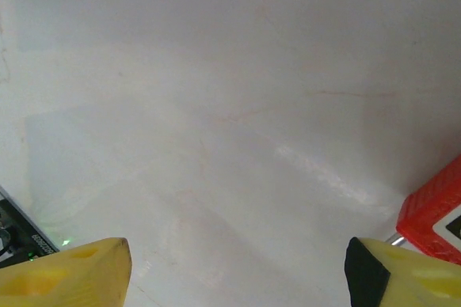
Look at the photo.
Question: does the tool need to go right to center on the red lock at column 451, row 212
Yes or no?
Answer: Yes.

